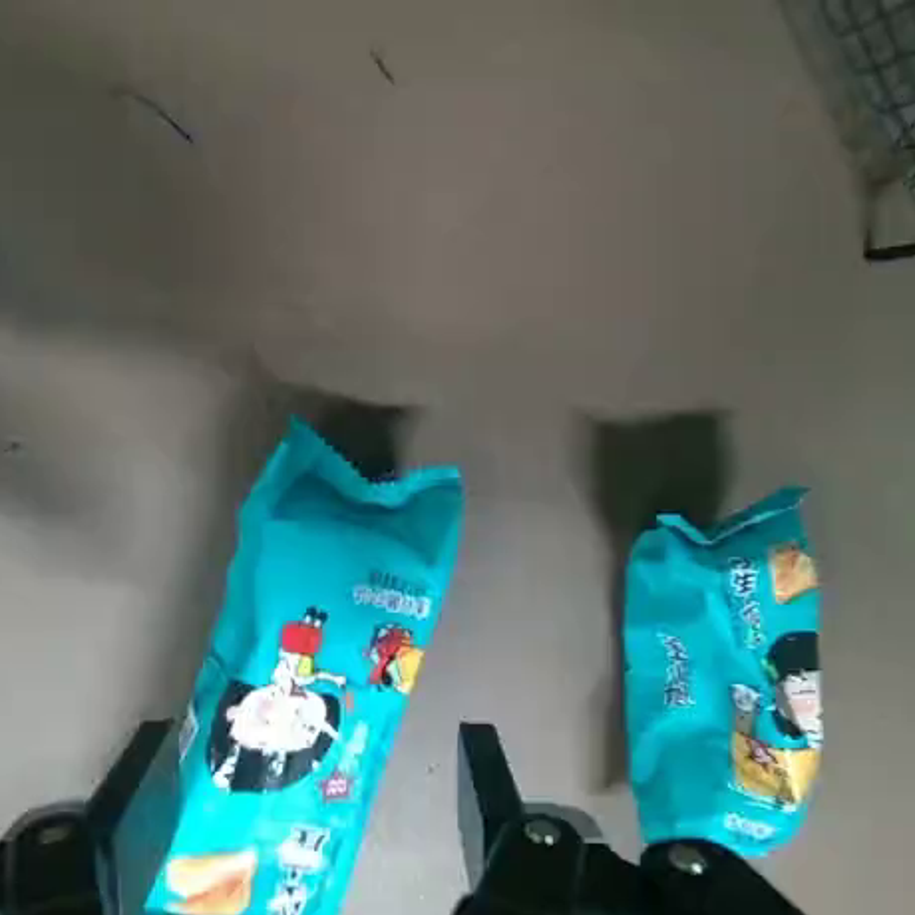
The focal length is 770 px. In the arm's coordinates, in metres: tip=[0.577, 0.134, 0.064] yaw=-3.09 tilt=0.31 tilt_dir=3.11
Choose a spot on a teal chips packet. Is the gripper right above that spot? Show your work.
Teal chips packet: at (313, 699)
Where the gripper would land: (308, 725)
Offset right in the image ≈ 0.000 m
Offset up in the image ≈ 0.006 m
Image right, in the arm's axes = (cos(yaw), sin(yaw)) = (cos(-3.09), sin(-3.09)) = (-0.999, -0.052)
Image up, in the arm's axes = (-sin(yaw), cos(yaw)) = (0.052, -0.999)
Move = offset right × image right + offset up × image up = 0.000 × (-0.999, -0.052) + 0.006 × (0.052, -0.999) = (0.000, -0.006) m
New position = tip + move = (0.577, 0.134) + (0.000, -0.006) = (0.577, 0.128) m
Distance to move = √(0.000² + (-0.006)²) = 0.006 m
Lined up (within 0.02 m)? 0.006 < 0.02, so yes
